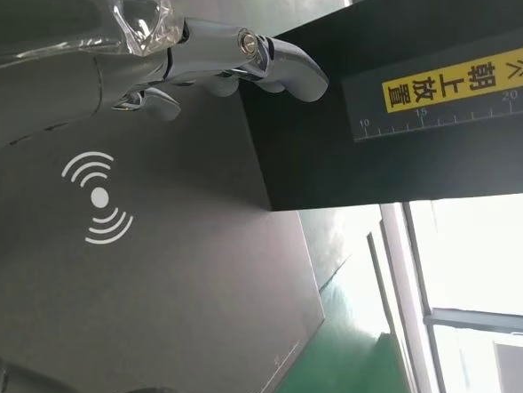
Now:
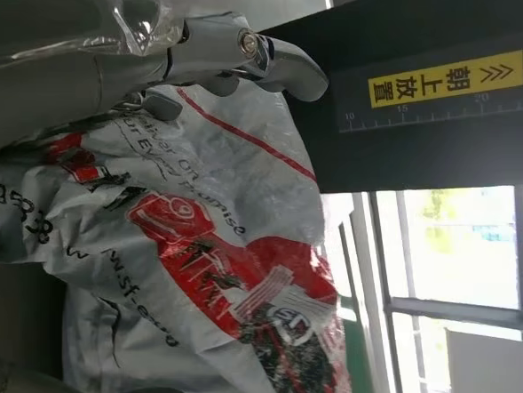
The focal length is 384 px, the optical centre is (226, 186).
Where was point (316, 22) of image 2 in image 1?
[323, 26]
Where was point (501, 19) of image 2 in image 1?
out of view
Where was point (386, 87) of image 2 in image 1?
[402, 90]
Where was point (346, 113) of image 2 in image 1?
[361, 120]
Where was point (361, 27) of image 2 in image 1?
[371, 27]
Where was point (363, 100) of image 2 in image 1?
[378, 106]
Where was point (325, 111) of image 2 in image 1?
[338, 119]
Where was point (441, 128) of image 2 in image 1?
[466, 131]
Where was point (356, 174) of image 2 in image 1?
[375, 184]
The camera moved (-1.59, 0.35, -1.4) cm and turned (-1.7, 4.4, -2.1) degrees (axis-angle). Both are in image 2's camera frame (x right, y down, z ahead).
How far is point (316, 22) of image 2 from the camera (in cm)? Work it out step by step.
Match in image 1: (323, 26)
Lens distortion: small
Without the rotation = (323, 26) rotated by (1.7, -4.4, 2.1) degrees = (299, 18)
Disparity in x = 299 - 316 = -17 px
Pixels from centre = 299 - 226 = 73 px
Depth = (focal length · move right - pixels from centre · move ahead) / disparity = (384 · (-1.59) - 73 · (-1.4)) / (-17) = (-610.56 - (-102.2)) / (-17) = -508.36 / (-17) = 29.9 cm
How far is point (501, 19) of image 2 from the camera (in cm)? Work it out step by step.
Match in image 1: out of view, so can't triangulate
Depth ≈ 24.0 cm
